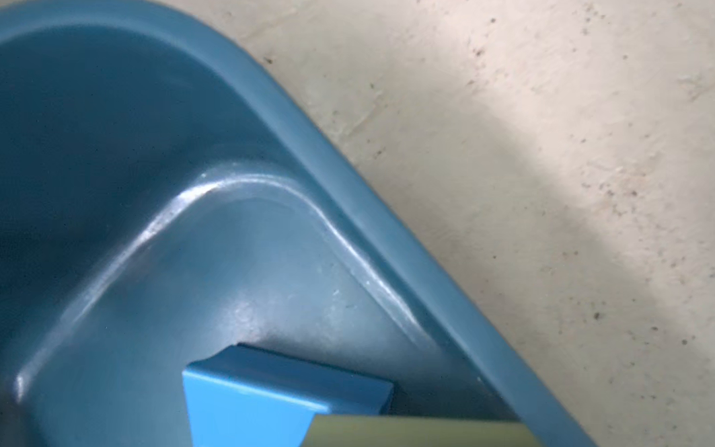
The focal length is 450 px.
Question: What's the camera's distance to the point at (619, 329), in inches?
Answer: 4.6

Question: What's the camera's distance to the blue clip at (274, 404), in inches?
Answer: 4.7

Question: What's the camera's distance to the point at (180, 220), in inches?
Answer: 5.7

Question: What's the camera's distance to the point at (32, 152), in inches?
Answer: 4.4

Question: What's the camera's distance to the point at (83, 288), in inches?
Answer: 5.7

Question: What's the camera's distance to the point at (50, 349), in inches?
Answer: 5.8

